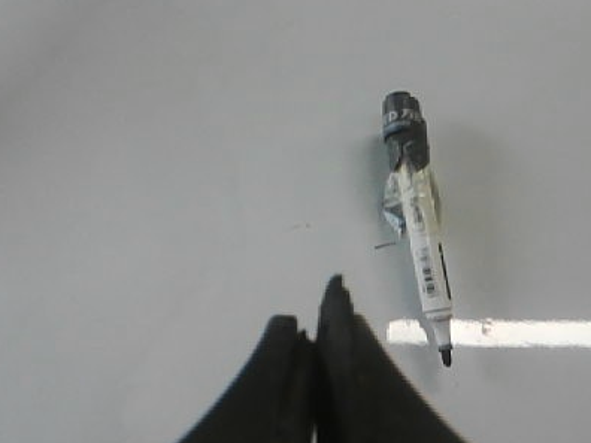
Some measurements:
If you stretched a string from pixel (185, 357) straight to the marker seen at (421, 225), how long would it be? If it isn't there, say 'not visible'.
About 5.3 inches apart.
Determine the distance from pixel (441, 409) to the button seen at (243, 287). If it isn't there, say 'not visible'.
not visible
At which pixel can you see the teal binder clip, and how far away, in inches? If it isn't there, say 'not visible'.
not visible
